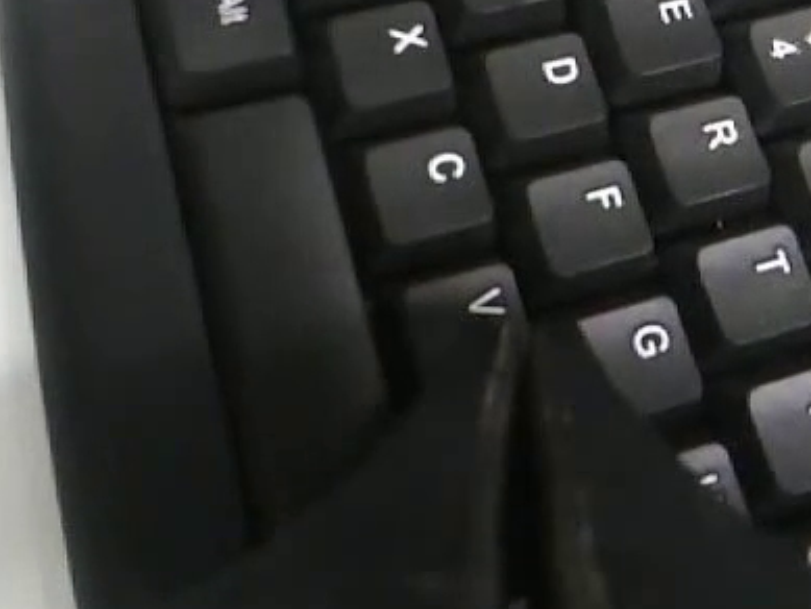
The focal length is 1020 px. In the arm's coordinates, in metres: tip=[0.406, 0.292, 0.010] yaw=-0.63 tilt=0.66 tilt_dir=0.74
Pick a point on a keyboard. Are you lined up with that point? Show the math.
Keyboard: at (428, 26)
Where the gripper would land if lowered vertically: (515, 451)
Offset right in the image ≈ -0.013 m
Offset up in the image ≈ 0.055 m
Image right, in the arm's axes = (cos(yaw), sin(yaw)) = (cos(-0.63), sin(-0.63)) = (0.808, -0.589)
Image up, in the arm's axes = (-sin(yaw), cos(yaw)) = (0.589, 0.808)
Move = offset right × image right + offset up × image up = -0.013 × (0.808, -0.589) + 0.055 × (0.589, 0.808) = (0.022, 0.052) m
New position = tip + move = (0.406, 0.292) + (0.022, 0.052) = (0.428, 0.344) m
Length of the move = √(0.022² + 0.052²) = 0.056 m
Lined up (within 0.02 m)? 0.056 ≥ 0.02, so no
